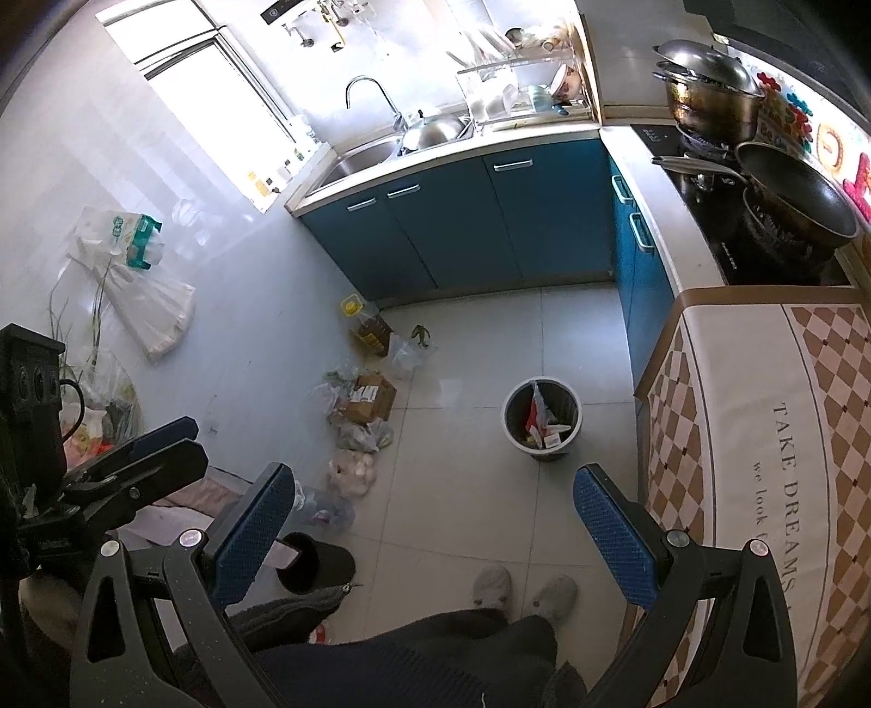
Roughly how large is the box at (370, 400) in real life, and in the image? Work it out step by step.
Real size ~ 21.6 cm
Edge pixels: (362, 423), (381, 375)
Size in the image = sqrt((381 - 362)**2 + (423 - 375)**2) = 52 px
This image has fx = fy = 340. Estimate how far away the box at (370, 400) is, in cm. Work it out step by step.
Distance from the camera = focal length * real size / size in the image = 340 * 21.6 / 52 = 141.2 cm
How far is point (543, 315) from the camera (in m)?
1.41
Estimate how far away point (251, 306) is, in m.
1.06
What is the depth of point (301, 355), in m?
1.28
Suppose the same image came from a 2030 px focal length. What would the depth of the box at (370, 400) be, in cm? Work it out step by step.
Distance from the camera = focal length * real size / size in the image = 2030 * 21.6 / 52 = 843.2 cm
